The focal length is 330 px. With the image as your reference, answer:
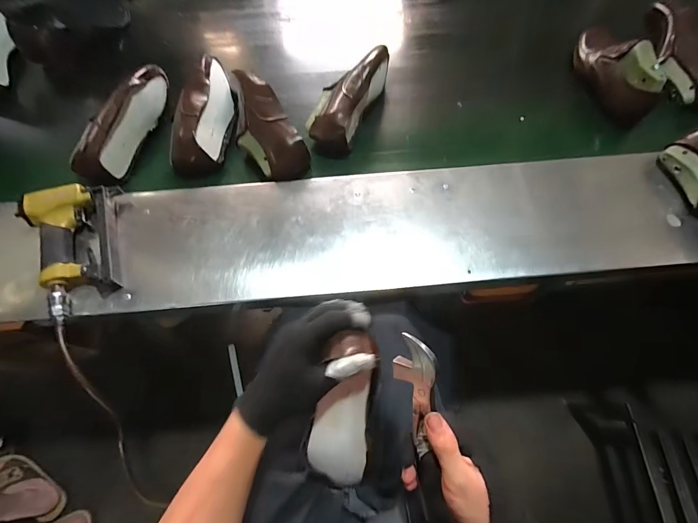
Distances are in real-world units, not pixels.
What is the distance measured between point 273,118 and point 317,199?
0.559 feet

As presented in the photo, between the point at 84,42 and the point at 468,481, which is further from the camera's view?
the point at 84,42

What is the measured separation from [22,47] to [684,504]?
187.7 cm

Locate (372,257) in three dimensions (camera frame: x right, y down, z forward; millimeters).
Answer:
(37, -6, 525)

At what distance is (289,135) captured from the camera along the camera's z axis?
0.58 m

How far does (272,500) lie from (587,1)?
1661mm

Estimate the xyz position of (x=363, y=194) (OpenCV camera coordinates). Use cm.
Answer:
(2.5, -11.9, 57.7)

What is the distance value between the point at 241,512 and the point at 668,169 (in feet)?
2.70

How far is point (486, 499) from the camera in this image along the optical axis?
10.72 inches

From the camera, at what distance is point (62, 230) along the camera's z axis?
52.4 centimetres

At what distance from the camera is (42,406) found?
3.581 ft

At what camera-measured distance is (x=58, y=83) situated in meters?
0.81

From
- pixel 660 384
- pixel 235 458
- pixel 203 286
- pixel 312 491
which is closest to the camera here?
pixel 235 458

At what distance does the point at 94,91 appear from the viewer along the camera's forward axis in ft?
2.81

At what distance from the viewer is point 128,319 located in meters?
1.14

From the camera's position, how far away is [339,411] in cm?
38.8

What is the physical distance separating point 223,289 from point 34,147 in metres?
0.76

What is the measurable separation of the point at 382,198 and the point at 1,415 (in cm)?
133.3

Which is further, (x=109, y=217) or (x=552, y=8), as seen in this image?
(x=552, y=8)

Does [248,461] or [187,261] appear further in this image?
[187,261]

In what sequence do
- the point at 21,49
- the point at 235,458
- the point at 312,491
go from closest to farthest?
the point at 235,458, the point at 312,491, the point at 21,49

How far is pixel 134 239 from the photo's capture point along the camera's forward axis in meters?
0.54

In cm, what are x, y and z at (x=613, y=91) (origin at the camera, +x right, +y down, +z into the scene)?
(54.8, -35.3, 67.8)
